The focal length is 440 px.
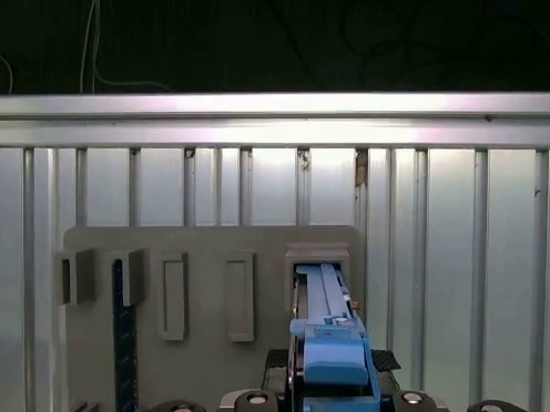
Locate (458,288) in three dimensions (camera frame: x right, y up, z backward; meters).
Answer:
(0.125, -0.056, -0.292)

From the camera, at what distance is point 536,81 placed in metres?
1.06

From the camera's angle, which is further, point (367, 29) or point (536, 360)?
point (367, 29)

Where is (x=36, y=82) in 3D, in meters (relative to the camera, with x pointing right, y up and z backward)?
(-0.660, 0.342, -1.237)

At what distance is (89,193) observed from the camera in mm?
321

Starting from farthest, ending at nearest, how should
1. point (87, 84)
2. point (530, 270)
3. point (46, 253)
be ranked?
point (87, 84), point (46, 253), point (530, 270)

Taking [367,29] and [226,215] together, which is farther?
[367,29]

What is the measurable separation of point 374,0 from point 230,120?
0.96 meters

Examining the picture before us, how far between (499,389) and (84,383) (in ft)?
0.95

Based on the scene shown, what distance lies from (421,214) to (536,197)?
0.251ft

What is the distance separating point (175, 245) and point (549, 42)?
114.7cm

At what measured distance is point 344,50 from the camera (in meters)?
1.12

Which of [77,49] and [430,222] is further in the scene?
[77,49]

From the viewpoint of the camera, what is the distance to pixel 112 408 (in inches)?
12.32

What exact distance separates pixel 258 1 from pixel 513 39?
0.66 m

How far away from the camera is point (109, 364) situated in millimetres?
313

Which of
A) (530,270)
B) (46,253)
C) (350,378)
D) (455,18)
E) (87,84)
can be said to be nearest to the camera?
(350,378)

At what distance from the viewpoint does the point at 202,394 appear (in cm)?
30.4

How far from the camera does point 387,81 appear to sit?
1.11m

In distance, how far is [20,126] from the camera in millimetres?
324

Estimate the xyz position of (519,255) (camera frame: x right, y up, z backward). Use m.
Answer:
(0.165, -0.033, -0.287)

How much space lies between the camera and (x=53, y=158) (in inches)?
12.76

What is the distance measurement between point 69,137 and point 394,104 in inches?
9.04
